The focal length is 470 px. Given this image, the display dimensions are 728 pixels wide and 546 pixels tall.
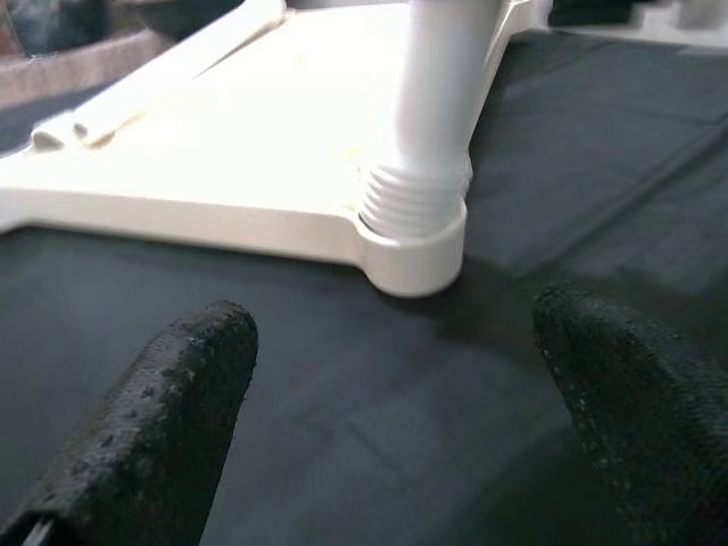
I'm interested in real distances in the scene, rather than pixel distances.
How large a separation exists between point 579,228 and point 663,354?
8.34 inches

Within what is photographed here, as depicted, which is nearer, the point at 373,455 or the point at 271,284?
the point at 373,455

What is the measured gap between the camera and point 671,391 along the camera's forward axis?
0.063 m

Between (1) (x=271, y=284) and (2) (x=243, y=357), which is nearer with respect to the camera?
(2) (x=243, y=357)

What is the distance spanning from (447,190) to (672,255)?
0.129 metres

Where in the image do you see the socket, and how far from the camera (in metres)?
[416,243], 0.218 metres

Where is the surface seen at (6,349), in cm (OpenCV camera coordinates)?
(-18.8, 4.0, 23.7)

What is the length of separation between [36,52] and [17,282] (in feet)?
3.135

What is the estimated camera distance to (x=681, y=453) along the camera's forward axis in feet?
0.200

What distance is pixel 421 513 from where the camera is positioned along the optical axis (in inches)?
6.15

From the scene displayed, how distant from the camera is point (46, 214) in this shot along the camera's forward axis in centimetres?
35.0

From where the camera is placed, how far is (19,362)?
22.7cm

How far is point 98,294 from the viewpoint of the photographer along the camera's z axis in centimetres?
26.6

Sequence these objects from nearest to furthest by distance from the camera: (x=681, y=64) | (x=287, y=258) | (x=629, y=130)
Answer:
(x=287, y=258)
(x=629, y=130)
(x=681, y=64)

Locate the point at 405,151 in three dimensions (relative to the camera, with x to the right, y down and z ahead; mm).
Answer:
(16, -51, 194)

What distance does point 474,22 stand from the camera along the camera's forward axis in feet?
0.537

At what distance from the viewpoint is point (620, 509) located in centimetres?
7.2

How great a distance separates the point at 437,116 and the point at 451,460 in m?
0.132
